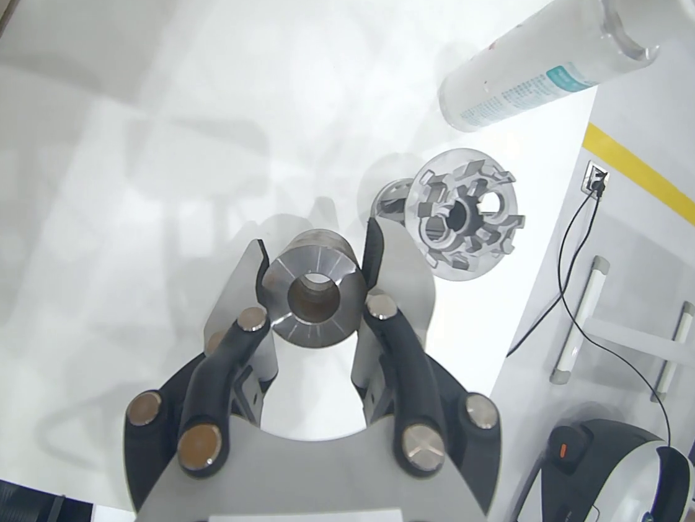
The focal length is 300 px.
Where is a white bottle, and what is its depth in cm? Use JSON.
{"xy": [521, 82], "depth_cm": 12.6}
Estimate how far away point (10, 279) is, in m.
0.14
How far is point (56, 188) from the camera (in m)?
0.14
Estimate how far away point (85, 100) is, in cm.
13.9
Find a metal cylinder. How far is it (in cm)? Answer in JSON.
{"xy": [314, 306], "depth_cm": 10.4}
